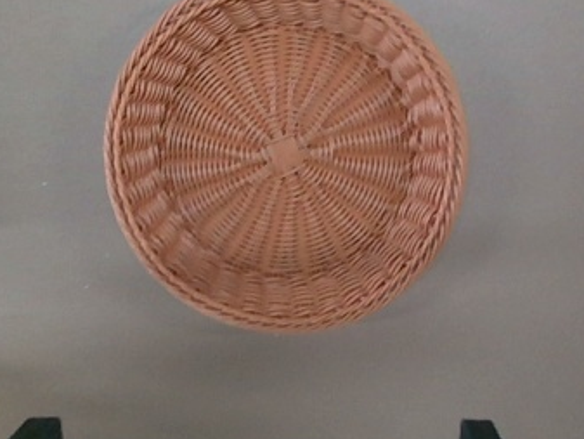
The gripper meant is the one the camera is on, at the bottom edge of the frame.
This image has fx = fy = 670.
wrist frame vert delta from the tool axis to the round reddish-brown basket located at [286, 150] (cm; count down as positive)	-3.6
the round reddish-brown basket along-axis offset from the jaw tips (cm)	43.3
